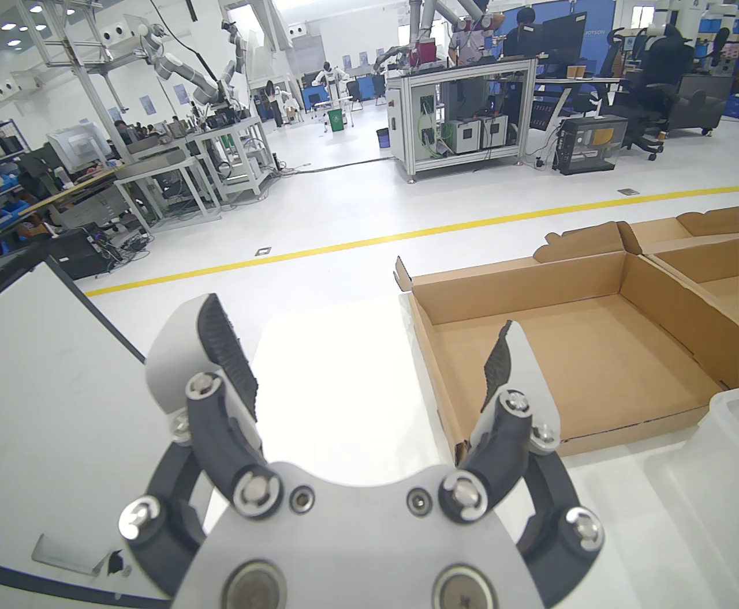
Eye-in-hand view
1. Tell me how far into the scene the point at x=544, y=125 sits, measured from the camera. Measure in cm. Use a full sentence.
The distance between the lens and the point at x=544, y=125 is 260.5 centimetres.
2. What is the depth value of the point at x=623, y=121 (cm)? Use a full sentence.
The point at x=623, y=121 appears at a camera distance of 224.6 centimetres.
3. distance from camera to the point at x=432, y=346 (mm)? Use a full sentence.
In this image, the depth of the point at x=432, y=346 is roughly 311 millimetres.
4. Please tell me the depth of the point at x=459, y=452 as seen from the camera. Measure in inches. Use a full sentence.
Along the camera's viewing axis, the point at x=459, y=452 is 8.8 inches out.
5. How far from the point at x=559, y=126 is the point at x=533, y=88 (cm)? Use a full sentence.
The distance of the point at x=533, y=88 from the point at x=559, y=126 is about 43.0 centimetres.
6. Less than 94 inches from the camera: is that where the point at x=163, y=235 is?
No.
